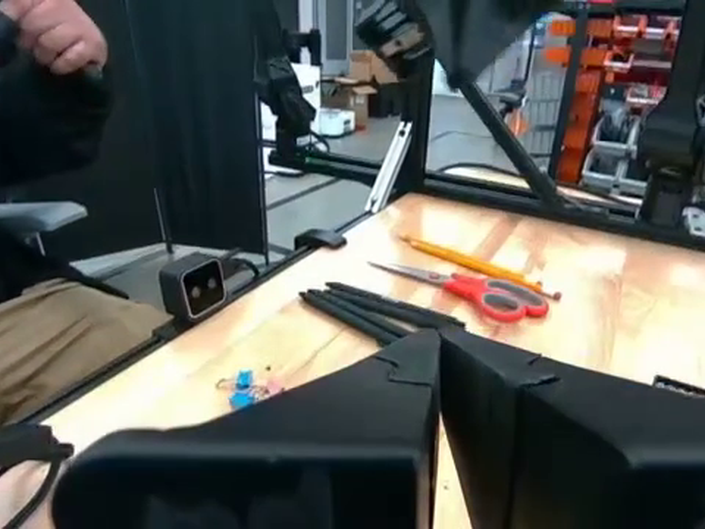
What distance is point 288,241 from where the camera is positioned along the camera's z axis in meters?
2.51

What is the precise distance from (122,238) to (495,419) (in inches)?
91.00

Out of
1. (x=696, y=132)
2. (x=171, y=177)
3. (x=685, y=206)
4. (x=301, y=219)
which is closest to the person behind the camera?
(x=696, y=132)

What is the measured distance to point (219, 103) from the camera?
1965 mm

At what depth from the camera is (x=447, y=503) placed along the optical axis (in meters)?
0.27

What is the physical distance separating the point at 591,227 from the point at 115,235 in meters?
2.01

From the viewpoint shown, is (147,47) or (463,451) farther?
(147,47)

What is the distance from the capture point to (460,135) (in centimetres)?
326.3

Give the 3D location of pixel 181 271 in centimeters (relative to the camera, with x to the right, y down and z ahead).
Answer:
(-13.9, 0.5, 40.3)

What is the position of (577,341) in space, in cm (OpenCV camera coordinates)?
(19.8, 6.8, 40.2)

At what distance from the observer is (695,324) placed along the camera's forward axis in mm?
424

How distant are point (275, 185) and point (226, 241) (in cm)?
106.5

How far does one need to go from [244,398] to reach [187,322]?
111 mm

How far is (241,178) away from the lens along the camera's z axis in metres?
2.10

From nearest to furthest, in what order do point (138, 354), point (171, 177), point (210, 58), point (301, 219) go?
point (138, 354) < point (210, 58) < point (171, 177) < point (301, 219)

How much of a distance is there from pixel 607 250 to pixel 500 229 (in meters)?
0.14

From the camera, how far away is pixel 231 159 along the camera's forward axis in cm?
206.8

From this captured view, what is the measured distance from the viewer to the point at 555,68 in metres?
2.27

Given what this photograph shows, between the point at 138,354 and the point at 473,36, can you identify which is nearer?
the point at 473,36

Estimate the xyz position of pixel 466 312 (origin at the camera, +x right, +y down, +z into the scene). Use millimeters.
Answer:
(108, 45, 442)

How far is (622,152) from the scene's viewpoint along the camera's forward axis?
1.90 metres

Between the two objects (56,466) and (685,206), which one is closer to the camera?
(56,466)

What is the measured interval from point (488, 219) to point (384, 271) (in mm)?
222
